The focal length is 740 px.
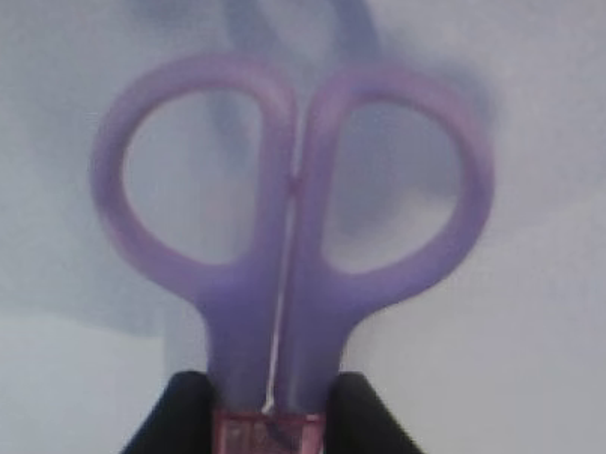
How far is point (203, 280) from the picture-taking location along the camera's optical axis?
5.56 inches

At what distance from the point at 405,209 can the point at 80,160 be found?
60mm

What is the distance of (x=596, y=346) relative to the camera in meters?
0.155

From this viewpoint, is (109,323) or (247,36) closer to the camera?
(247,36)

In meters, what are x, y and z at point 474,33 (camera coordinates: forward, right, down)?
(0.126, 0.028, -0.032)

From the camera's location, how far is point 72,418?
15.3cm

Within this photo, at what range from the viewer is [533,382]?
0.158m

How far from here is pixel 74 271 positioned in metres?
0.139

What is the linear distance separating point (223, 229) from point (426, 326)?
0.046 meters

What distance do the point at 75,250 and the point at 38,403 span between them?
3.7 centimetres

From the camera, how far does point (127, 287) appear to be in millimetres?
141

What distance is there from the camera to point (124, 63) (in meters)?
0.123

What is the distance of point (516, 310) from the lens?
150 millimetres

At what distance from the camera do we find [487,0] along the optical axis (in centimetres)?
12.4

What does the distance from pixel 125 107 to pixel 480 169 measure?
0.210 feet

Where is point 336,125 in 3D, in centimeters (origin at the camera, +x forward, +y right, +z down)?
(13.0, 0.6, -1.8)

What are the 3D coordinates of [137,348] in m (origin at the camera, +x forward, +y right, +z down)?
(0.147, -0.033, 0.024)

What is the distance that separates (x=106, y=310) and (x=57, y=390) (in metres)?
0.022
